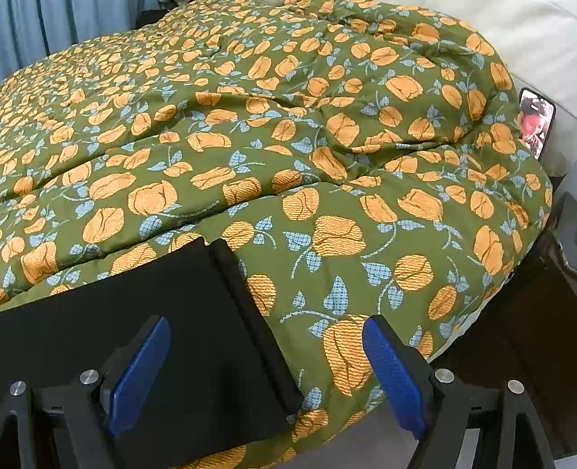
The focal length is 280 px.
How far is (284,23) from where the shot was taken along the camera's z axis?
46.8 centimetres

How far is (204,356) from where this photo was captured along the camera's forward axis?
138mm

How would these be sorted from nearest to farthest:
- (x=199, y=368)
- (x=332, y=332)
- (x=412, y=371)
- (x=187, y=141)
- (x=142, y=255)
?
(x=412, y=371) < (x=199, y=368) < (x=332, y=332) < (x=142, y=255) < (x=187, y=141)

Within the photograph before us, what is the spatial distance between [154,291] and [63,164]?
0.892ft

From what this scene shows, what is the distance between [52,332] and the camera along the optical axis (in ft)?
0.423

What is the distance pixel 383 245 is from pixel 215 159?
0.174 meters

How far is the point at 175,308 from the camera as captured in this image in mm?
154

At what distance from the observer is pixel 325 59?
0.389 metres

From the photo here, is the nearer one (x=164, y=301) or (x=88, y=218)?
(x=164, y=301)

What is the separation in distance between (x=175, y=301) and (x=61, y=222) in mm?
165

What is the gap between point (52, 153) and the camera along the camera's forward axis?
28.2 centimetres

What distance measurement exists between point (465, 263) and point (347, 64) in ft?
1.102

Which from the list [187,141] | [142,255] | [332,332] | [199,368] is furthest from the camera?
[187,141]

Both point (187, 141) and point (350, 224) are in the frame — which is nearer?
point (350, 224)

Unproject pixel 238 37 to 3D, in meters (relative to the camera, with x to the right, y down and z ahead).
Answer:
(-0.102, -0.450, 0.513)

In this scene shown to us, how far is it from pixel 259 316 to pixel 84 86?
723 millimetres

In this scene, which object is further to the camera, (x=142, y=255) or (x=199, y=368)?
(x=142, y=255)

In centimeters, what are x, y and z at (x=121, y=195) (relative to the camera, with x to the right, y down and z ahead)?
(-15.6, -3.8, 22.7)

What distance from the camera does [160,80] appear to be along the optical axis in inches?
17.71

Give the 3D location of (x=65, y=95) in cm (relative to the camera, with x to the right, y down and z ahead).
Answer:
(-56.1, -36.9, 47.9)

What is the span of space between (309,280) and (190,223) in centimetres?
10.7

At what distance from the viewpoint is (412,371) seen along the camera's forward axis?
0.074m

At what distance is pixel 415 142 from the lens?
30.9 centimetres
